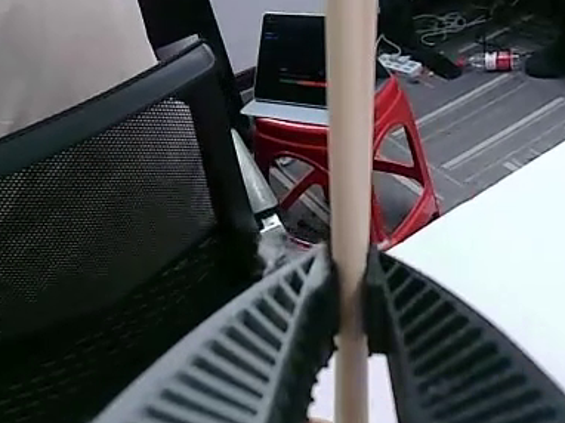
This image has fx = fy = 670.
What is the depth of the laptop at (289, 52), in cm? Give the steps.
True span ≈ 20.3 cm
Opposite edges: (284, 119), (292, 13)
Span in pixels = √((292 − 284)² + (119 − 13)²) = 106 px
Depth = focal length × true span ÷ span in pixels = 670 × 20.3 ÷ 106 = 128.3 cm
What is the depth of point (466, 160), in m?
1.748
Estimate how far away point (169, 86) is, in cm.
54.8
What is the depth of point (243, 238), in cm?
70.2
